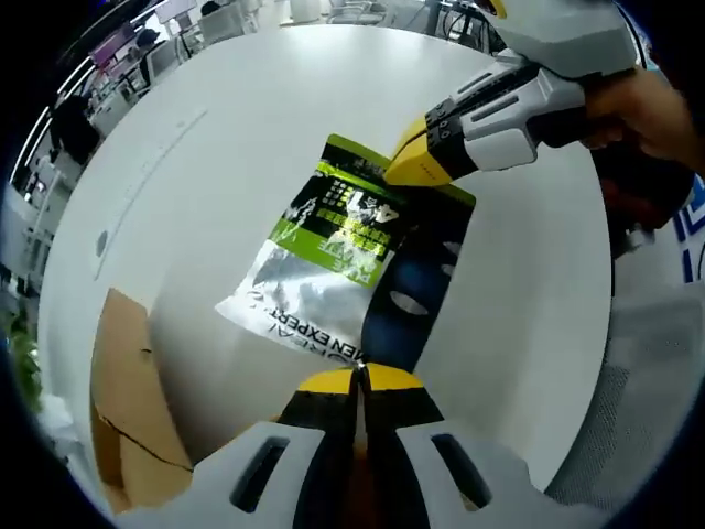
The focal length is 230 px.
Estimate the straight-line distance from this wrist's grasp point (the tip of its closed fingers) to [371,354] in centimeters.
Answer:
1.2

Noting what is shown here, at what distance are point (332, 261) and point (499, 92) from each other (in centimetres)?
14.6

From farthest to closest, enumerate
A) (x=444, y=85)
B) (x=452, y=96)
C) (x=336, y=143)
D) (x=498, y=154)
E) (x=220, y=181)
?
1. (x=444, y=85)
2. (x=220, y=181)
3. (x=336, y=143)
4. (x=452, y=96)
5. (x=498, y=154)

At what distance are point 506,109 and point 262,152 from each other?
0.199 m

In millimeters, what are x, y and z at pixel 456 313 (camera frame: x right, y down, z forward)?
(62, 33, 139)

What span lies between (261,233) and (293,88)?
21.1 centimetres

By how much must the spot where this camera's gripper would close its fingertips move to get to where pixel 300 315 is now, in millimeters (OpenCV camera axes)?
(-36, -17, 16)

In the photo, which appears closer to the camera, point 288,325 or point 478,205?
point 288,325

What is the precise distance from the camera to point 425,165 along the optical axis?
11.8cm

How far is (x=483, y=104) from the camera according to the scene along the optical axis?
3.59 inches

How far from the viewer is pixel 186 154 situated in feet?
0.650

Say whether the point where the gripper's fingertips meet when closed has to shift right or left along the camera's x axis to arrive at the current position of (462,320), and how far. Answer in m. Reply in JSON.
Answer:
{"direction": "right", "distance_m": 0.068}

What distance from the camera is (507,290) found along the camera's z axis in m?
0.143

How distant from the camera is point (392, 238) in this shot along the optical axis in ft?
0.504

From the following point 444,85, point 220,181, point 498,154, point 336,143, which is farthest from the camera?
point 444,85

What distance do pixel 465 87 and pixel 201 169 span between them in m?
0.248

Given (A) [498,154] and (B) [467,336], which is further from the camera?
(B) [467,336]

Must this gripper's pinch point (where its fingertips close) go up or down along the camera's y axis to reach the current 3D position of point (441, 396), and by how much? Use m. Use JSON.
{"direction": "down", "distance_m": 0.033}

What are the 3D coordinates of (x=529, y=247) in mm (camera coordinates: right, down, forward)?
(136, -12, 153)

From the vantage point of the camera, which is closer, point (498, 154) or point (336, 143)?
point (498, 154)

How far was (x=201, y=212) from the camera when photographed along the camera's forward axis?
0.554 ft

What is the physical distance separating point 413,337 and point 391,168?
0.107m

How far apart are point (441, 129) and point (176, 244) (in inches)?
8.74

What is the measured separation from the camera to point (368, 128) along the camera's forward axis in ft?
0.634

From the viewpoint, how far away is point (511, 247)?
15.3 centimetres

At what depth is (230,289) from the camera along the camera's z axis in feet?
0.481

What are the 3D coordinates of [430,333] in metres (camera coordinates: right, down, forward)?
(0.043, 0.044, 0.135)
